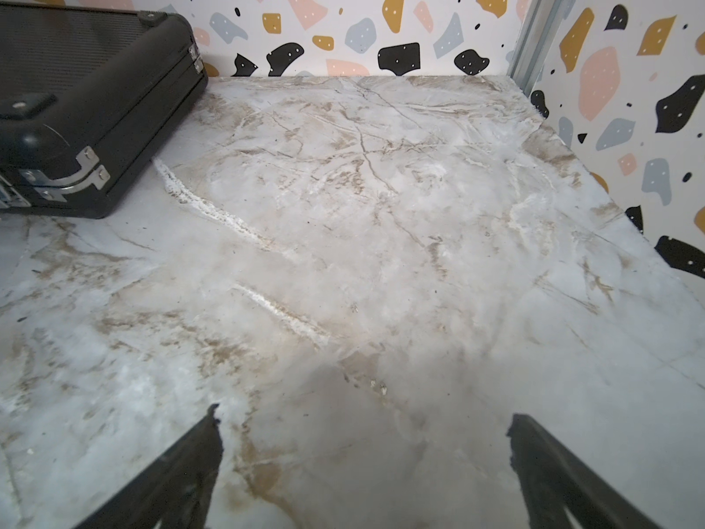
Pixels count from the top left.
* **camera range gap the spot at (15, 502) over the spot at (141, 482):** 5.8cm
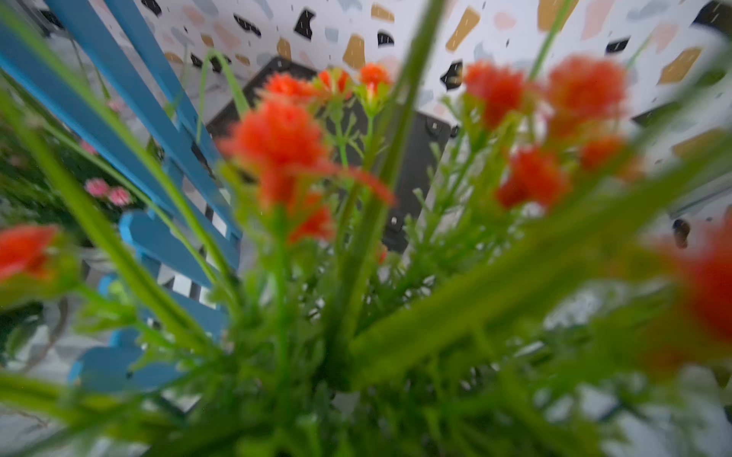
* **camera range gap the spot at (387, 48) over the spot at (98, 25):** 24.1cm
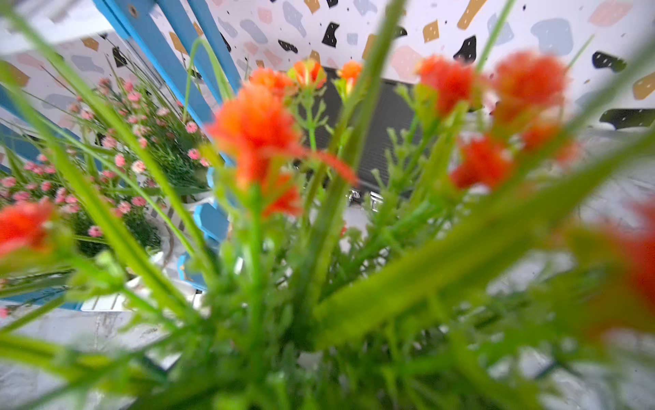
* **camera range gap the spot at (63, 336) over the spot at (54, 15):** 18.5cm
